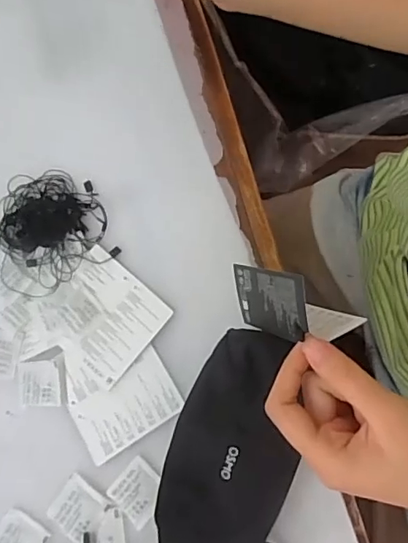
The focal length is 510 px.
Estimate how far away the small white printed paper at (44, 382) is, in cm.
44.9
